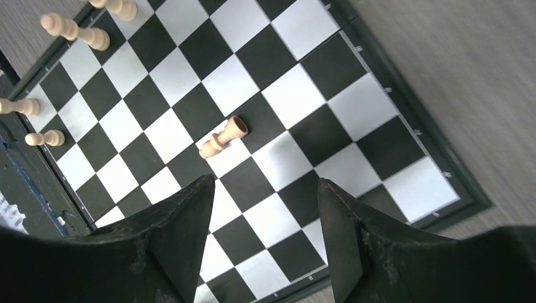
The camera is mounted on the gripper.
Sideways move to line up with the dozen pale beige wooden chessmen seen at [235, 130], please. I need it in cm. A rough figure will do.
left 2 centimeters
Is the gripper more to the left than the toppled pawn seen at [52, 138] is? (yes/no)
no
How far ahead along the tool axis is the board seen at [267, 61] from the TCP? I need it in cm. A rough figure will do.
10 centimeters
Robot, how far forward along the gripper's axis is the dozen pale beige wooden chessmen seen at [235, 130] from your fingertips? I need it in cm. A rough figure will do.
6 centimeters
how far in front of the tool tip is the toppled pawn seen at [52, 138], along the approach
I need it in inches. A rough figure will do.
4 inches
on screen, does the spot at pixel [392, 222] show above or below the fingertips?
below
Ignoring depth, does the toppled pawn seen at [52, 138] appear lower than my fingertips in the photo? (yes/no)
no
